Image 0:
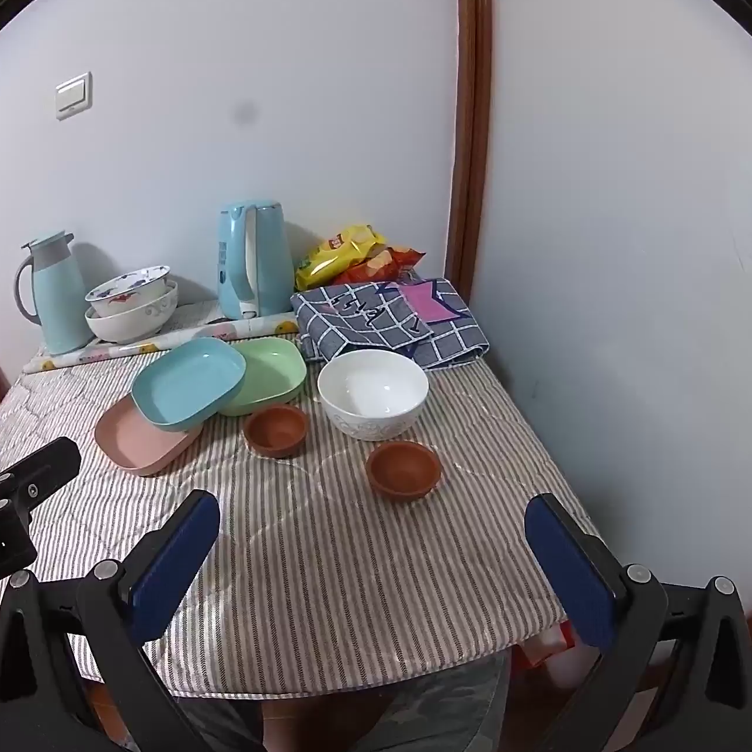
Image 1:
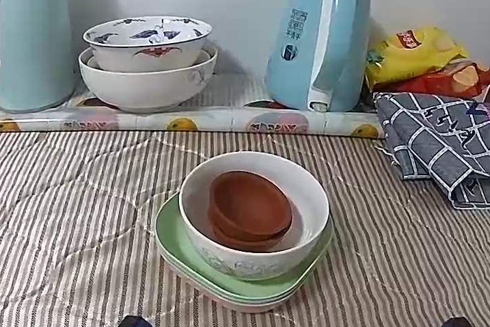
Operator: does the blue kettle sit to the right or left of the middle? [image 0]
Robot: left
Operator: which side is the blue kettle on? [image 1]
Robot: right
